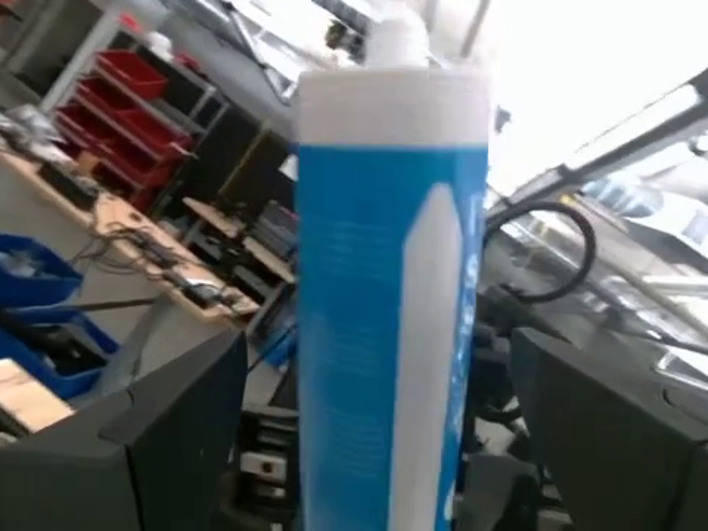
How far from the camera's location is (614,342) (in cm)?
455.9

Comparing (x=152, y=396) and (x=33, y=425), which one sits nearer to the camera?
(x=152, y=396)

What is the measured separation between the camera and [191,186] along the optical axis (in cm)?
456.3

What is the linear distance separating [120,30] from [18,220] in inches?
96.13

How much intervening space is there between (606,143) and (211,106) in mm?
3664

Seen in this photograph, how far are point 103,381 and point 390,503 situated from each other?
227.2cm

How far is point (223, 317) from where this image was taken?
183.8 cm

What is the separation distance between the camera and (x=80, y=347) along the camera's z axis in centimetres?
213.9

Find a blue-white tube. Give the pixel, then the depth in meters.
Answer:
(396, 280), 0.101 meters

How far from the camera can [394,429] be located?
0.359 feet

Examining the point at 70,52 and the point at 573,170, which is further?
the point at 70,52

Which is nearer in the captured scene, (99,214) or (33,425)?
(33,425)

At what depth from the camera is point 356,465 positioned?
4.41 inches

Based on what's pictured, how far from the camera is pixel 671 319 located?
13.951 ft

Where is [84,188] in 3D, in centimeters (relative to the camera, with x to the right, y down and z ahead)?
(-111.0, -31.9, 192.4)

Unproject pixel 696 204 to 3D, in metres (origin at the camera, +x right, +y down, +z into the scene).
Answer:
(2.469, -0.440, 3.491)

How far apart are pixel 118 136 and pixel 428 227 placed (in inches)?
186.82

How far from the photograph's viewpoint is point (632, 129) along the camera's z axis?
2.026 meters
